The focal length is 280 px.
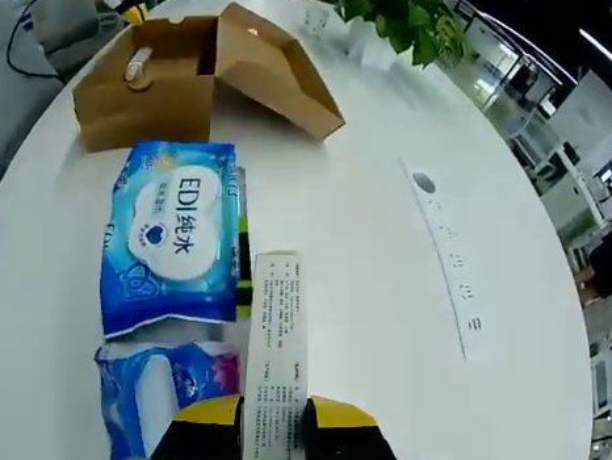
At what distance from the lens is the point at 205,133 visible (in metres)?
0.288

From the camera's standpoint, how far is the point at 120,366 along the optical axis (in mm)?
111

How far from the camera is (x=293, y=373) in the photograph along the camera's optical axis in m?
0.105

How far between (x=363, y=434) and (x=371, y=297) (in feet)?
0.624

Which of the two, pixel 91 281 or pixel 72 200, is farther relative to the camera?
pixel 72 200

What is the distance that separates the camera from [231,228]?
0.681 feet

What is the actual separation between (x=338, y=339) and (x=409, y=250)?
0.141 metres

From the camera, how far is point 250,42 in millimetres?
386

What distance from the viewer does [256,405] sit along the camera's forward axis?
0.311 ft

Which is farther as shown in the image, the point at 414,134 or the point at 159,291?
the point at 414,134

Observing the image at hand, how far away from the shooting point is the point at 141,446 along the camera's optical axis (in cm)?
9.1

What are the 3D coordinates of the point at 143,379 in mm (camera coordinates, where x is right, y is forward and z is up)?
(-83, 110, -76)

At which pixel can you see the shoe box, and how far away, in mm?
(125, 107), 223 mm

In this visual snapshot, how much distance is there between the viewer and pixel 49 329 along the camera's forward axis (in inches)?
5.64

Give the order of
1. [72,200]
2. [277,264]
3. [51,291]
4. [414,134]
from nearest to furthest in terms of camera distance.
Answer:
1. [277,264]
2. [51,291]
3. [72,200]
4. [414,134]

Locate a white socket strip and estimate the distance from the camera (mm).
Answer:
[447, 256], 322 mm

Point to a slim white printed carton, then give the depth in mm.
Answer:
(276, 356), 109 mm

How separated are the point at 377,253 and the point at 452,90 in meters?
0.948

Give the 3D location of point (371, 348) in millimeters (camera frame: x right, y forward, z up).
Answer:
(60, 226, -103)

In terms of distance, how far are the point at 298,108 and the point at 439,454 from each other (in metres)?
0.391
